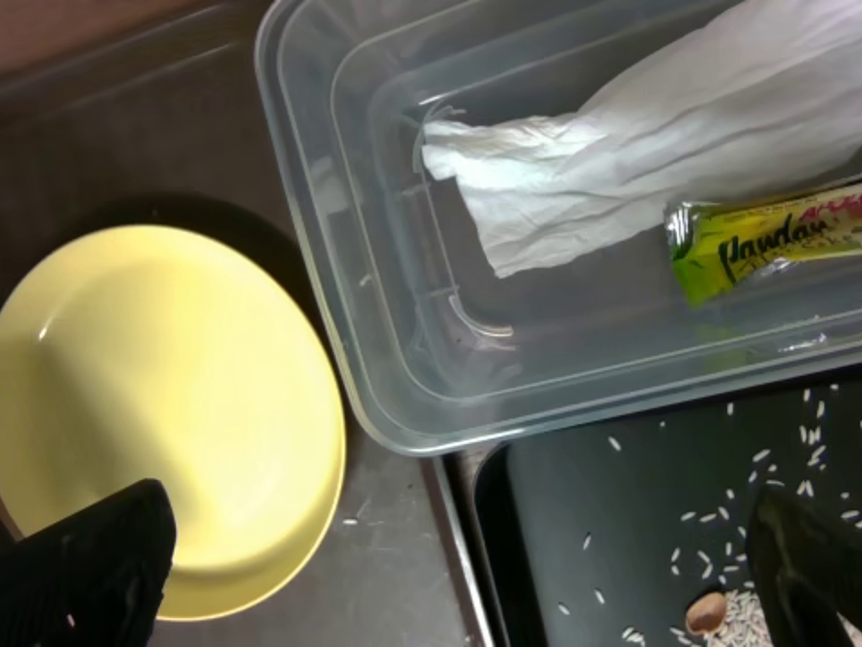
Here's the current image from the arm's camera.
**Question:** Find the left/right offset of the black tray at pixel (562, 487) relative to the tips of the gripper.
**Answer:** Maybe 4.9 centimetres right.

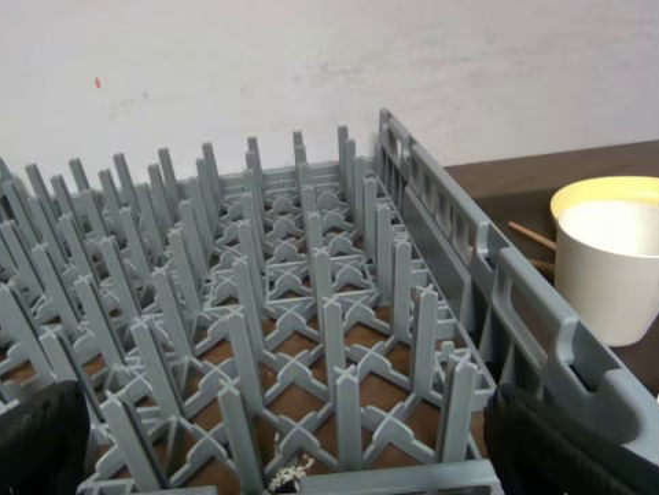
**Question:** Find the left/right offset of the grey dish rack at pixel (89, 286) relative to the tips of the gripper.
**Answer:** Maybe 13.0 centimetres left.

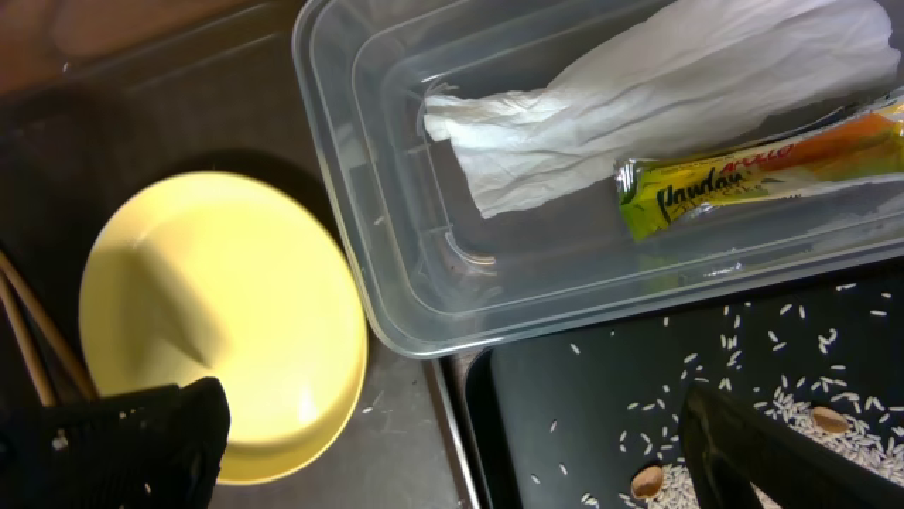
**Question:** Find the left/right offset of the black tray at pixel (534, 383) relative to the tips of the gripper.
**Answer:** Maybe 4.9 centimetres right.

